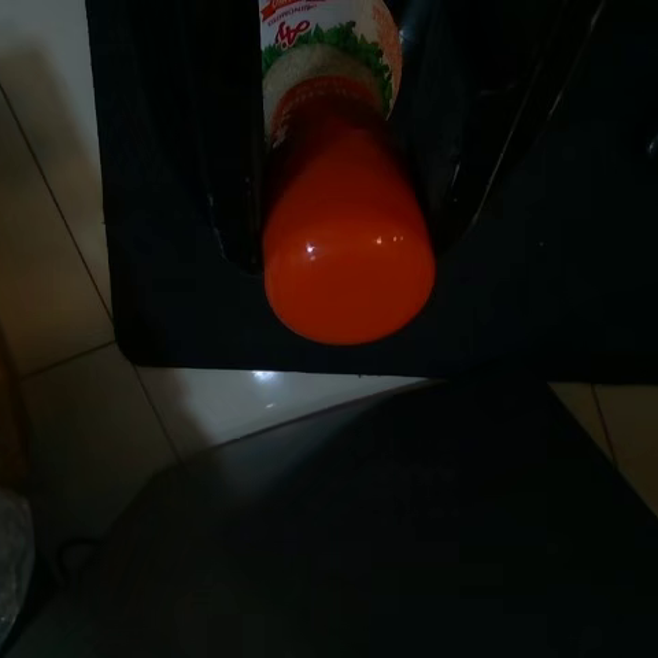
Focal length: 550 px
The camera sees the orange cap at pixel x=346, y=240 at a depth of 7 centimetres.
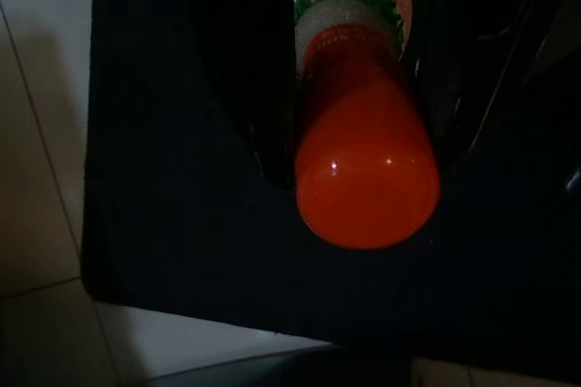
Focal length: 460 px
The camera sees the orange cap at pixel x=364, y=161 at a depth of 7 centimetres.
